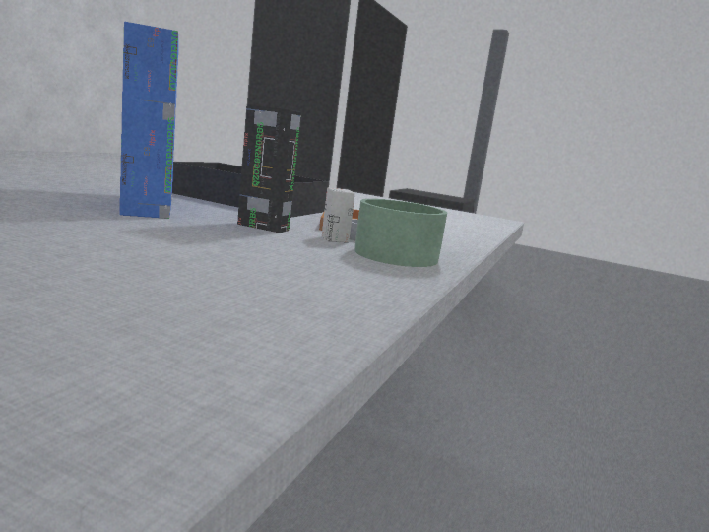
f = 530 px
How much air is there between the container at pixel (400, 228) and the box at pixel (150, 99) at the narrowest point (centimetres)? 22.7
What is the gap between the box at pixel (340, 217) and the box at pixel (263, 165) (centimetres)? 4.2
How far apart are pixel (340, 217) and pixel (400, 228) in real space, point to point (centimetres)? 10.2
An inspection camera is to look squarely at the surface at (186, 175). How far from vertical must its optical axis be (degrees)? 90
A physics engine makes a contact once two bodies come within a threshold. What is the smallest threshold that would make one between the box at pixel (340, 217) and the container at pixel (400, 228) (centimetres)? 1.7
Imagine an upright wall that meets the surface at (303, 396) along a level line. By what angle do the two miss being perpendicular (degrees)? 0
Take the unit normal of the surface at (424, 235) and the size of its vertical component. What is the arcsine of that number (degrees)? 1
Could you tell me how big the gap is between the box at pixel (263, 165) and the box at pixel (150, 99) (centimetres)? 7.9
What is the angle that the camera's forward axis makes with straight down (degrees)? 76
